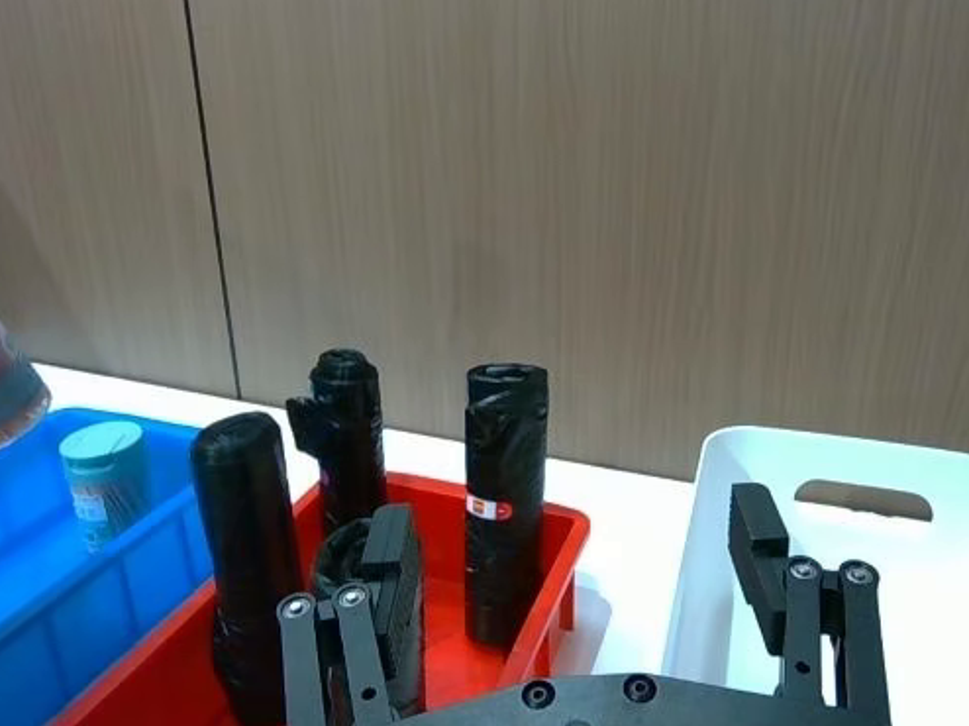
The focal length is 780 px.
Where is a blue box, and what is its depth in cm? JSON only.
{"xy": [34, 613], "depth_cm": 37.6}
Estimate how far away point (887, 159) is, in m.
0.506
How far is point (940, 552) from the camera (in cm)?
45.5
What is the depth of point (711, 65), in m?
0.523
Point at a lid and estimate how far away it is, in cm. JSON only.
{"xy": [102, 442], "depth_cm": 50.3}
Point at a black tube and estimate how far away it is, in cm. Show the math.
Location: (509, 397)
Opposite edges: (467, 503), (540, 507)
Span in the image = √((540 − 467)² + (507 − 503)²) = 73 px
True span ≈ 4.0 cm
Depth = focal length × true span ÷ span in the image = 780 × 4.0 ÷ 73 = 42.7 cm
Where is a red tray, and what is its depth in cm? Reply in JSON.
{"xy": [159, 697], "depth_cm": 35.9}
